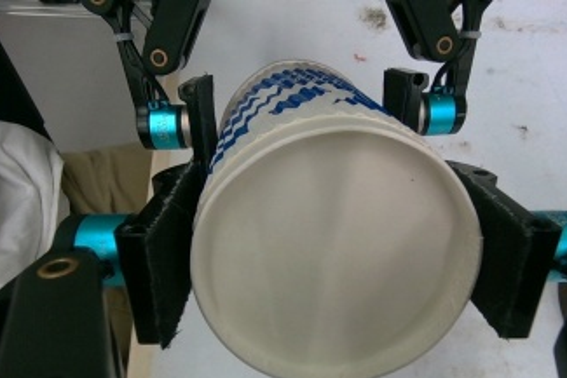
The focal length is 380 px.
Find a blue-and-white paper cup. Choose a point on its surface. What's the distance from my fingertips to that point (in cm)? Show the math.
Where the fingertips would meet: at (319, 237), depth ≈ 11.2 cm
Blue-and-white paper cup: at (344, 309), depth ≈ 8.6 cm
Forward = object depth - fingertip depth = 8.6 - 11.2 = -2.6 cm
Right of the fingertips ≈ 0.4 cm
Down from the fingertips ≈ 1.4 cm
Distance = sqrt(forward^2 + right^2 + down^2) = sqrt((-2.6)^2 + 0.4^2 + 1.4^2) = 3.0 cm
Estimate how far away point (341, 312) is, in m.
0.086
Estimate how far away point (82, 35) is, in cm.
131.5
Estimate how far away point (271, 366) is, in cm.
9.0
